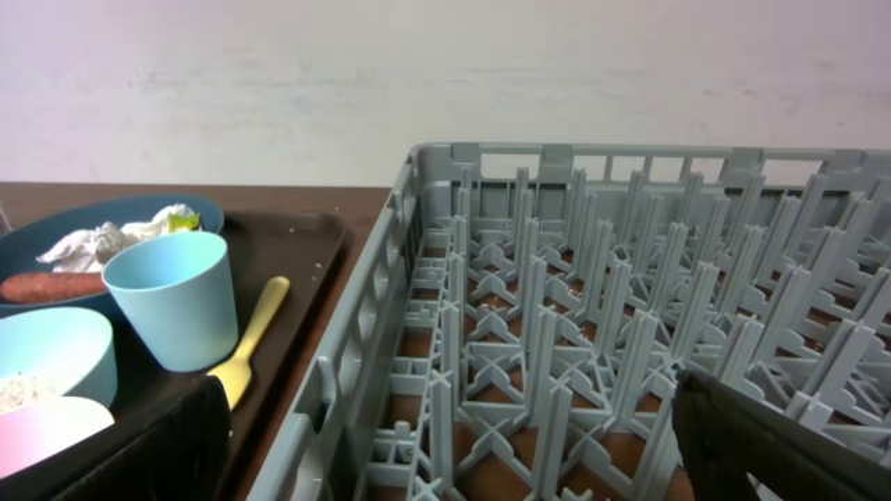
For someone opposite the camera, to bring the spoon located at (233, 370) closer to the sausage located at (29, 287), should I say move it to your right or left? right
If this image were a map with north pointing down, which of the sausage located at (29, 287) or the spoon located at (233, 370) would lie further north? the spoon
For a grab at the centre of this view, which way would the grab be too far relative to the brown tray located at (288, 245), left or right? right
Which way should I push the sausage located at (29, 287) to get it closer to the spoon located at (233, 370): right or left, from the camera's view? right
